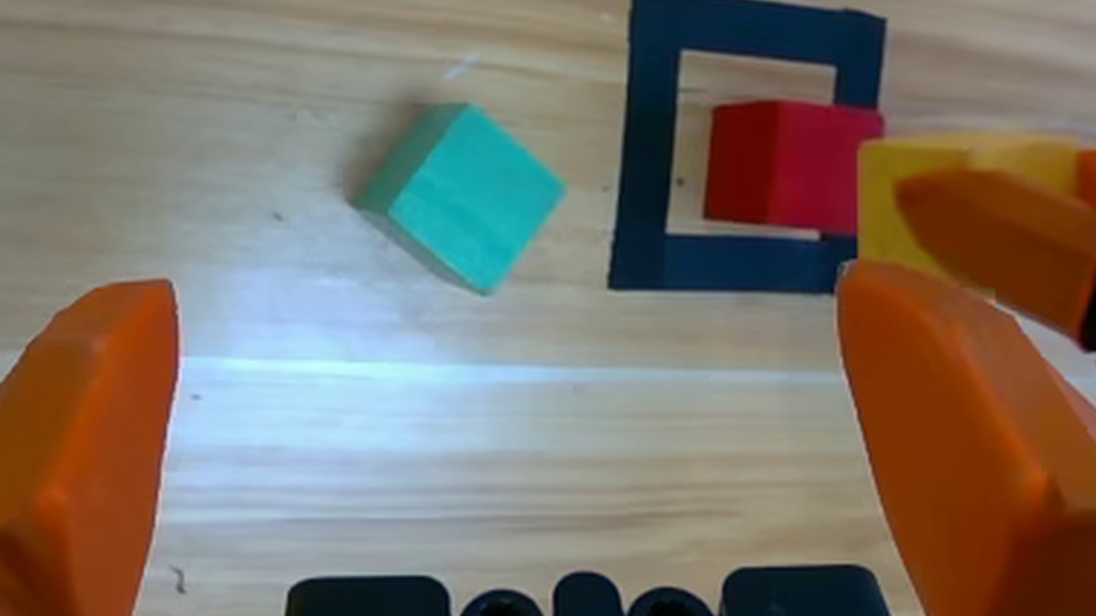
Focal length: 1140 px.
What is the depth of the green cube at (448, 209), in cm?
33.0
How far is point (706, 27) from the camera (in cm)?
38.7
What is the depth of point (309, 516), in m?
0.359
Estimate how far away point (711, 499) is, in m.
0.403
